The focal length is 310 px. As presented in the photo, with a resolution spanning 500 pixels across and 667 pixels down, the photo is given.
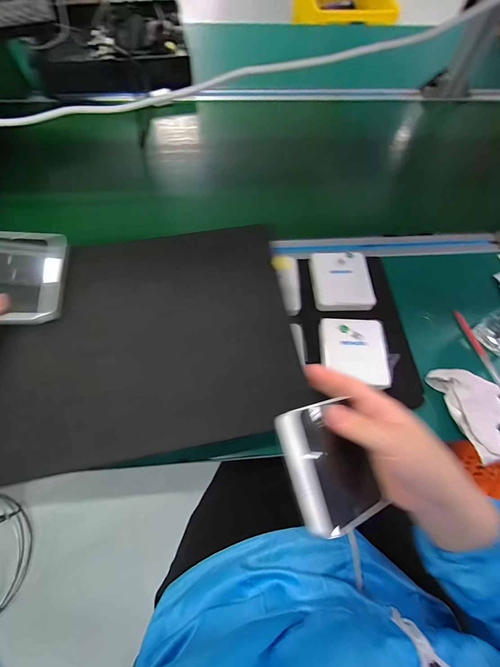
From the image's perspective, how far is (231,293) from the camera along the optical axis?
44.0cm

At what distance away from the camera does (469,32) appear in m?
0.612

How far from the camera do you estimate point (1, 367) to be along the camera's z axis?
31.8 centimetres

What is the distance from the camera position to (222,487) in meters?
0.636

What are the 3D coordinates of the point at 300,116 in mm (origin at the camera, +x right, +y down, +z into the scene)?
(221, -949, 1347)

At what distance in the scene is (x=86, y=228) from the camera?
651 mm

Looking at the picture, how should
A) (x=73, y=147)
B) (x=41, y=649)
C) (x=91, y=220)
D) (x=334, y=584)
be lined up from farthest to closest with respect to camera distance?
(x=41, y=649), (x=91, y=220), (x=73, y=147), (x=334, y=584)

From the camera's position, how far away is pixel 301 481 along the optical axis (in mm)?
242

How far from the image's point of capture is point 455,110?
773 millimetres

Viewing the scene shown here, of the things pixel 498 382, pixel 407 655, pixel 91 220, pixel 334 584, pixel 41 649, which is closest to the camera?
pixel 407 655

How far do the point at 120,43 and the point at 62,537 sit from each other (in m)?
1.302

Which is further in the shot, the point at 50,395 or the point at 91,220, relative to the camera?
the point at 91,220

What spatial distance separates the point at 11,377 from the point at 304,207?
155.6 cm

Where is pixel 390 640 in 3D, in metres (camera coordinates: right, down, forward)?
(0.101, 0.220, 0.220)

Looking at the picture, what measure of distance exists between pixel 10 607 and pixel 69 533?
9.18 inches

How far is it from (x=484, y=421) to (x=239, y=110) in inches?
65.49

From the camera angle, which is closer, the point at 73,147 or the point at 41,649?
the point at 73,147

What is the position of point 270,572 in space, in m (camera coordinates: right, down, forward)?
(0.022, 0.269, 0.346)

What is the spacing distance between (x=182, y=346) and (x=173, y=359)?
0.87 inches

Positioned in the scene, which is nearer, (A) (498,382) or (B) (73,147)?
(A) (498,382)

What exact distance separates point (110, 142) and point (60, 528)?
103.9 cm

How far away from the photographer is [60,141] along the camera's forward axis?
1.893 feet

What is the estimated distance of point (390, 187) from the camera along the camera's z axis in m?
1.103
